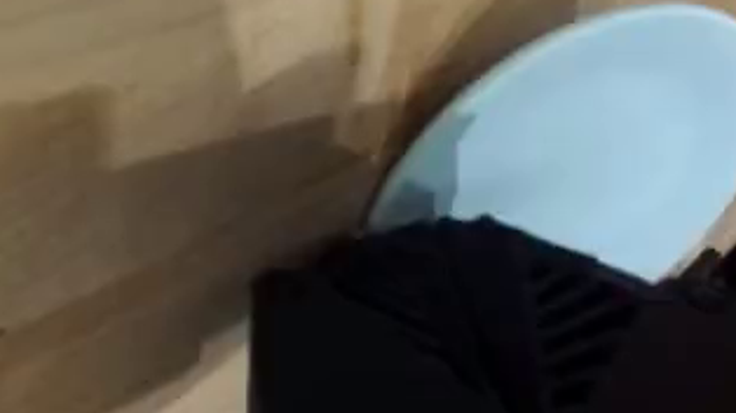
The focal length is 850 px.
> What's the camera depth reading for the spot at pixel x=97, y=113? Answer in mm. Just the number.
114
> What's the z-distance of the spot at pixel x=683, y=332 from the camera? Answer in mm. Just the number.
163
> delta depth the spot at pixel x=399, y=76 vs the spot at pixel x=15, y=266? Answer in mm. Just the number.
59
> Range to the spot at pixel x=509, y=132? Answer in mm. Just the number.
200
